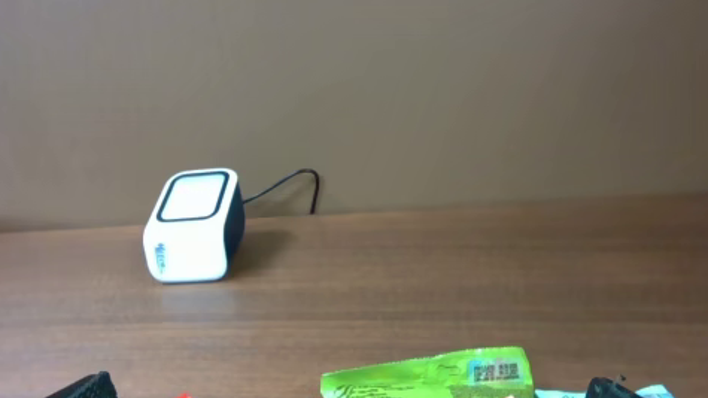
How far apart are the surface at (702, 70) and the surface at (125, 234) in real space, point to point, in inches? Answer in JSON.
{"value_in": 29}
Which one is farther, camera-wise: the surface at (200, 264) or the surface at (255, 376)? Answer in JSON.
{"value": "surface at (200, 264)"}
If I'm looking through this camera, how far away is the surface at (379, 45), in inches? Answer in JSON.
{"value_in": 22}
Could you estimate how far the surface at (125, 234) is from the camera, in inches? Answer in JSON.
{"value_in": 26}
